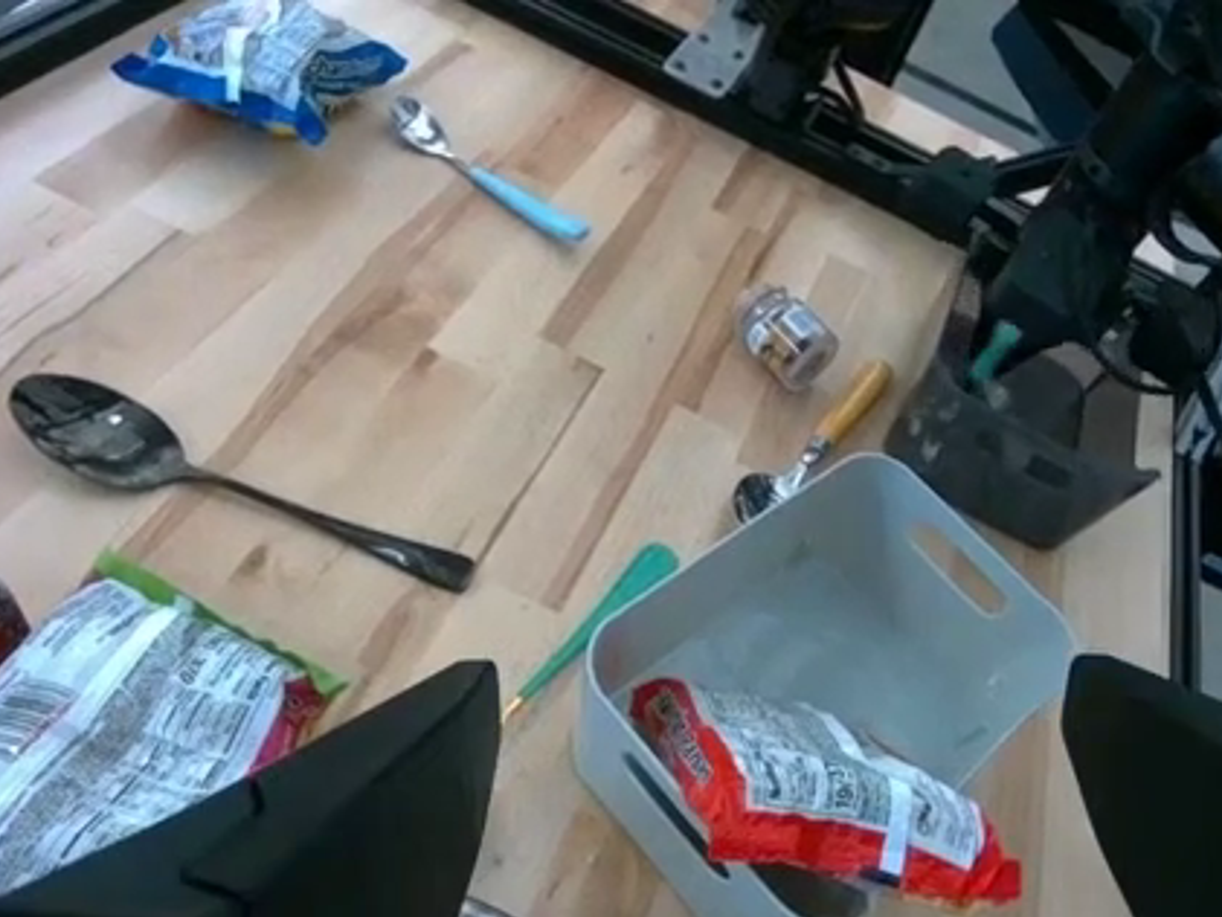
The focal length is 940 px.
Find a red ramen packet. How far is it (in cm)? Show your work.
Location: (811, 802)
Opposite edges: (665, 763), (989, 827)
Apparent size = √((989 − 665)² + (827 − 763)²) = 330 px
Physical size ≈ 11.4 cm
Depth = focal length × physical size / apparent size = 940 × 11.4 / 330 = 32.5 cm
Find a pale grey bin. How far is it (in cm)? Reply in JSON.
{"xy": [817, 613], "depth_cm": 47.2}
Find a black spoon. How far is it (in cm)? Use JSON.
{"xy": [94, 430], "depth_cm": 38.9}
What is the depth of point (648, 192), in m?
0.631
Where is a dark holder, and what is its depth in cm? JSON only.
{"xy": [1017, 459], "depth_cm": 50.3}
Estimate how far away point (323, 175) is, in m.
0.549
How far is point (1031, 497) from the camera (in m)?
0.519
